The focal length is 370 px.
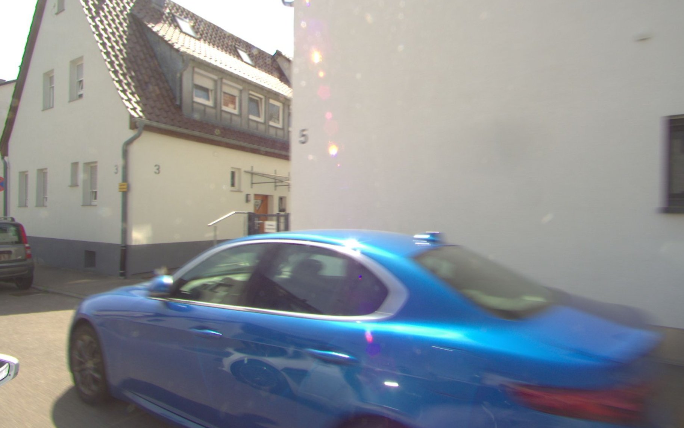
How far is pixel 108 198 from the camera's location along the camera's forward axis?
32.2 feet

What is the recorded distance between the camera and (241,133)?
12.3m

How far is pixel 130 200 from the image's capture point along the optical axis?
30.3 feet

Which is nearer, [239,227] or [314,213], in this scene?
[314,213]

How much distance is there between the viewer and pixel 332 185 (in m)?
6.20

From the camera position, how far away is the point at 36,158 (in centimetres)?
1232

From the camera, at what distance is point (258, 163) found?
41.8ft

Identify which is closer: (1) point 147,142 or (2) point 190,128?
(1) point 147,142

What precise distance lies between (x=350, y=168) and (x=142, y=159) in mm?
6121

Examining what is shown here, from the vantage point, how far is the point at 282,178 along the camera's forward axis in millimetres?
13821

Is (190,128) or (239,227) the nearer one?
(190,128)

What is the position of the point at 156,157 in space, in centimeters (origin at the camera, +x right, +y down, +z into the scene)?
(-481, -140, 966)

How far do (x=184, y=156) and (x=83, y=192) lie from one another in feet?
10.3

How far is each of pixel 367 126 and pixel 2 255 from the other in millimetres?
8001

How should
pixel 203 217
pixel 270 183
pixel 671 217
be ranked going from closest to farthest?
pixel 671 217, pixel 203 217, pixel 270 183

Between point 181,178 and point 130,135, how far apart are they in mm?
1618

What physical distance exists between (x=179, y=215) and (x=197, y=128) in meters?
2.37

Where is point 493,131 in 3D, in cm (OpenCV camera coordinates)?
(199, -105, 485)

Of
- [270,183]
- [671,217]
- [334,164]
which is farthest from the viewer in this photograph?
[270,183]

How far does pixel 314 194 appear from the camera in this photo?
21.0 feet

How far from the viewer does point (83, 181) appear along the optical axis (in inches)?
416

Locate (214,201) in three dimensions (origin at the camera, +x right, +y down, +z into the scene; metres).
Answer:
(-3.85, -0.34, 11.19)

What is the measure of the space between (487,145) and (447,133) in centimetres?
58
